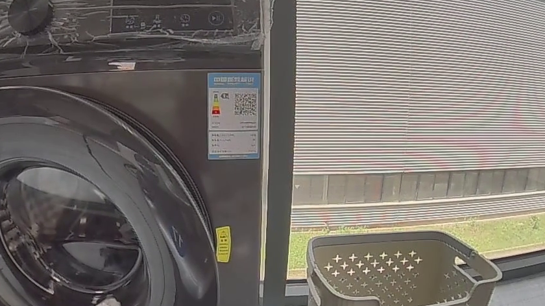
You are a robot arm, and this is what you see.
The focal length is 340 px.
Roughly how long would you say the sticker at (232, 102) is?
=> About 10.8 centimetres
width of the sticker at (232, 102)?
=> About 6.4 centimetres
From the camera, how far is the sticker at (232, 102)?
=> About 41.9 centimetres
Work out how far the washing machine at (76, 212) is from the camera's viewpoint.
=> About 47.5 centimetres
